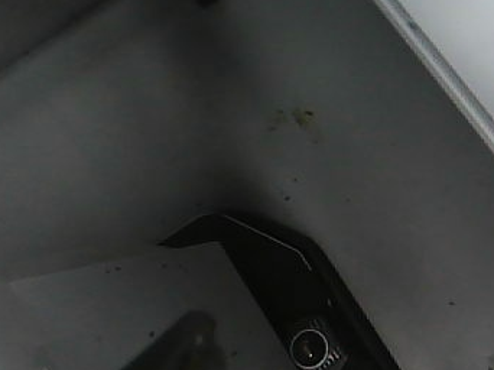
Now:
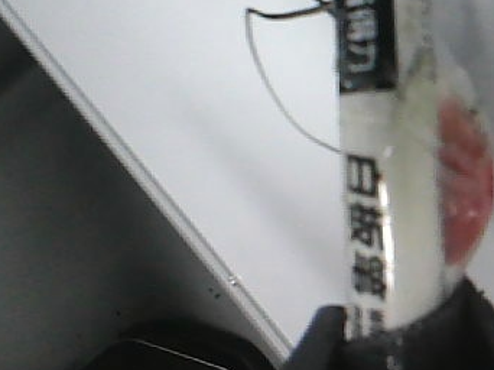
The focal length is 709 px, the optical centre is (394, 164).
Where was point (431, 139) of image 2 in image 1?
out of view
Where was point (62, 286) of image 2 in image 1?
[147, 175]
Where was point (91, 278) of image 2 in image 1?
[173, 170]
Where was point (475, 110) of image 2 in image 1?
out of view
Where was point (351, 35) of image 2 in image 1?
out of view
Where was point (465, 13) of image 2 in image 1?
out of view
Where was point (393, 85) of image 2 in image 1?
out of view
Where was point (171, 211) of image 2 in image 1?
out of view
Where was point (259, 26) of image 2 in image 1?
out of view
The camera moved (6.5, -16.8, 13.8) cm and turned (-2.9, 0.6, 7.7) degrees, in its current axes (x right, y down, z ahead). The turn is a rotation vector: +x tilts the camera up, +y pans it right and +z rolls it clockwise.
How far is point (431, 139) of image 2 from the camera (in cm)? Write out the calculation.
Match in image 1: out of view, so can't triangulate
Estimated depth ~ 10.6 cm
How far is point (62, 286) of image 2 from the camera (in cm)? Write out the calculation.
Match in image 1: (147, 175)
Lens distortion: small
Without the rotation = (147, 175) rotated by (2.9, -0.6, -7.7) degrees = (140, 173)
Disparity in y = 173 - 286 = -113 px
Pixels from centre = 173 - 164 = 9 px
Depth = (focal length * move down - pixels from centre * move ahead) / disparity = (709 * (-16.8) - 9 * 13.8) / (-113) = (-11911.2 - 124.2) / (-113) = -12035.4 / (-113) = 106.5 cm
